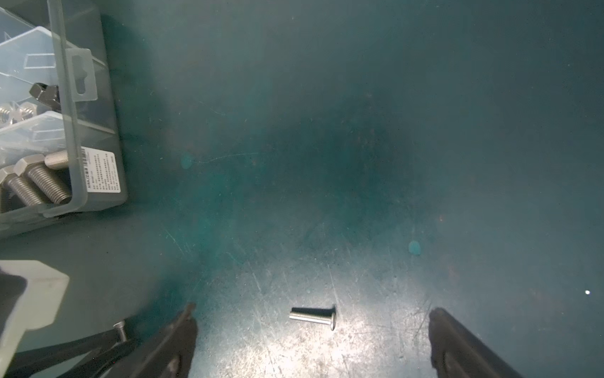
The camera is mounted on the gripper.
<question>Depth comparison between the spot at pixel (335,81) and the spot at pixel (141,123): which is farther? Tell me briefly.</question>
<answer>I think the spot at pixel (141,123).</answer>
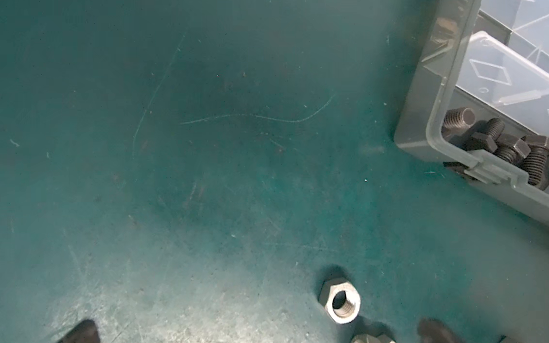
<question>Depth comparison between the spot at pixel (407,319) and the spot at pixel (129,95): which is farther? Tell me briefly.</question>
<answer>I think the spot at pixel (407,319).</answer>
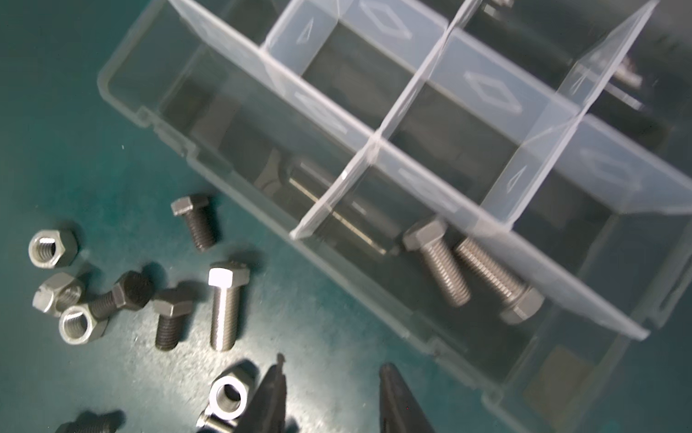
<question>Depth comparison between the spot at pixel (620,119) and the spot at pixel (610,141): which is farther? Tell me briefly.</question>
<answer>I think the spot at pixel (620,119).</answer>
